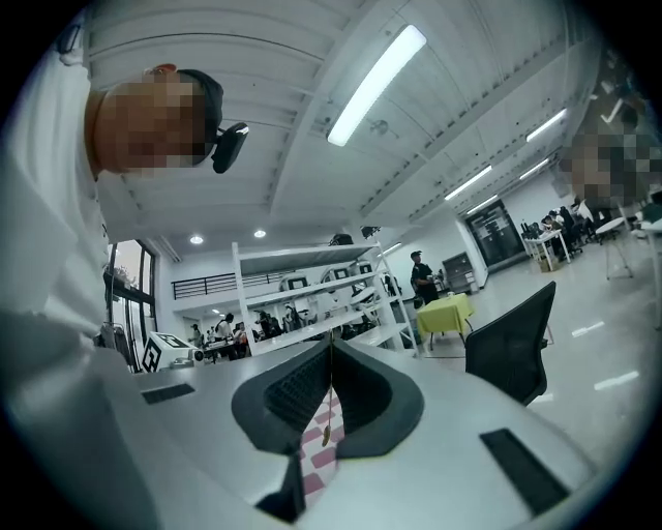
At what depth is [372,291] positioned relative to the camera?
202.9 centimetres

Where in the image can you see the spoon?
[326, 430]

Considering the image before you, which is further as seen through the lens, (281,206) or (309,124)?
(281,206)

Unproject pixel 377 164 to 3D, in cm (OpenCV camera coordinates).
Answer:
(69.9, -154.9, 212.9)

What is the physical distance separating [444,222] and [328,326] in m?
5.269

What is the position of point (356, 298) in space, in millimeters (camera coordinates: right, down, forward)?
(317, 445, 1978)

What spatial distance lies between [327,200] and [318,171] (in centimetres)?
71.7

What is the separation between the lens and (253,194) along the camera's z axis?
1.991 meters

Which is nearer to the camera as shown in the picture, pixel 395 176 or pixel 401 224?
pixel 395 176

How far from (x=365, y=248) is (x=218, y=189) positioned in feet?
7.302

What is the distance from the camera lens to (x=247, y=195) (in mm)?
1967

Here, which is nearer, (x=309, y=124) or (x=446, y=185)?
(x=309, y=124)

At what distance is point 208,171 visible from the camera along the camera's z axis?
1362 mm

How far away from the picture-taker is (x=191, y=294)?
5691 millimetres

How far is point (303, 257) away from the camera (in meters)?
1.882

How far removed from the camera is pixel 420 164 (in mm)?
2082

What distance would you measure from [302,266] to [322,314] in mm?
3666

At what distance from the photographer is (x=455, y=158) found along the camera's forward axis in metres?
2.234
